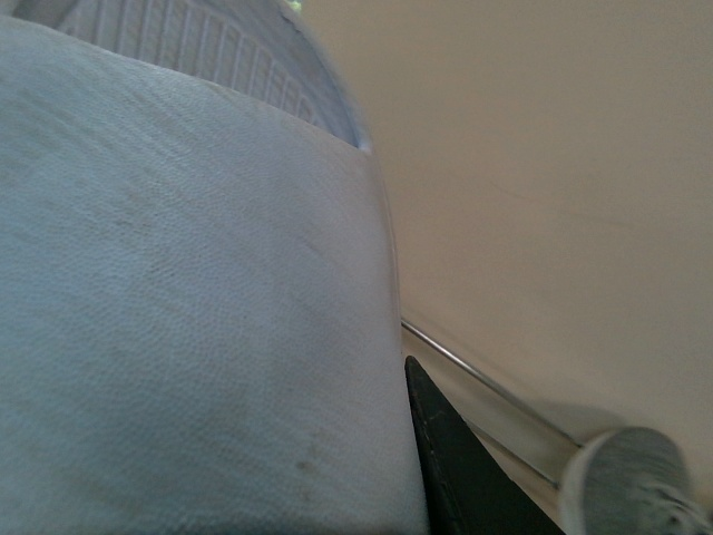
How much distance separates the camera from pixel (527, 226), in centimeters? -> 39.7
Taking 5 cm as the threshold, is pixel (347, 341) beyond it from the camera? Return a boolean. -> true
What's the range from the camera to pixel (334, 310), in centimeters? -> 7.0
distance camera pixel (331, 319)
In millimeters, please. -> 70
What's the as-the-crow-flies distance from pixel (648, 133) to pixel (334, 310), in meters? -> 0.337
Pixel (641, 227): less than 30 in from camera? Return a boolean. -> true
